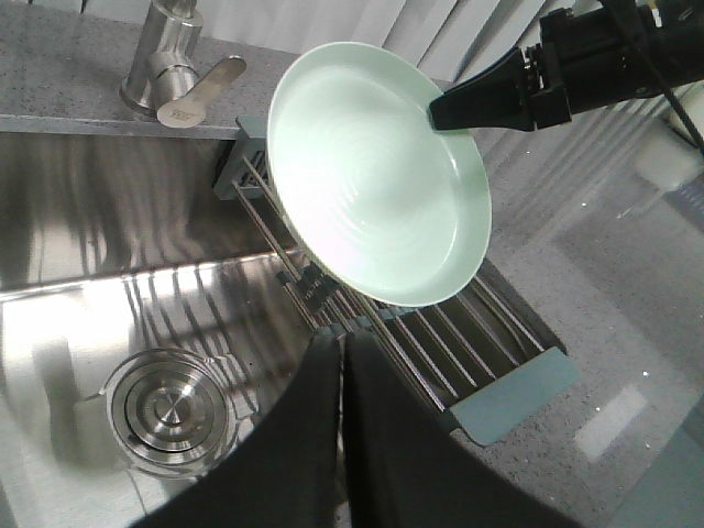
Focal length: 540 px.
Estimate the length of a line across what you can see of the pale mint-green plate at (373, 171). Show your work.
True size ≈ 17.8 cm
Endpoints: (299, 59), (453, 293)
Size in the image = √((453 − 299)² + (293 − 59)²) = 280 px
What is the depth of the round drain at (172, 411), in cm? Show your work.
True size ≈ 10.6 cm
Endpoints: (121, 444), (217, 383)
Size in the image = √((217 − 121)² + (444 − 383)²) = 114 px
Depth = focal length × true size ÷ size in the image = 540 × 10.6 ÷ 114 = 50.2 cm
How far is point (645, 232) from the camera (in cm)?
91.9
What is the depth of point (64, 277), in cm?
53.7
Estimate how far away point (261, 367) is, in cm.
58.6
